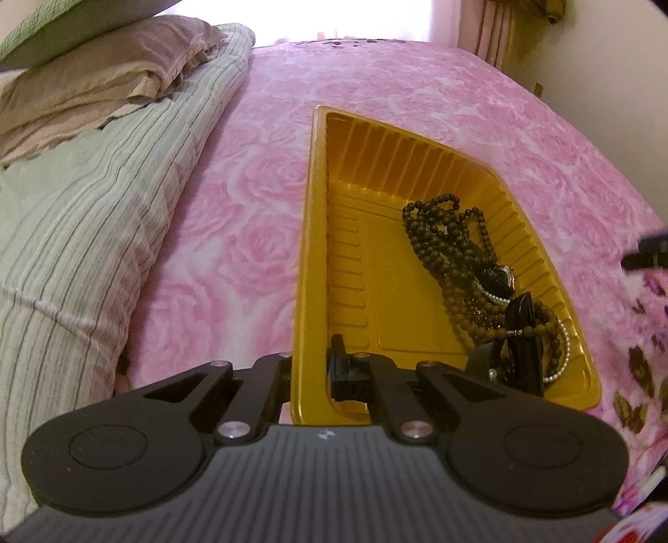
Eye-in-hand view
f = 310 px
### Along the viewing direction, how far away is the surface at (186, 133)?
~333 millimeters

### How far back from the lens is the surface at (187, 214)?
~327 millimeters

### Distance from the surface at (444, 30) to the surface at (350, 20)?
~549 millimeters

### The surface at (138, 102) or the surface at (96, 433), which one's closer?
The surface at (96, 433)

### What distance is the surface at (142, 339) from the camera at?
~222 millimeters

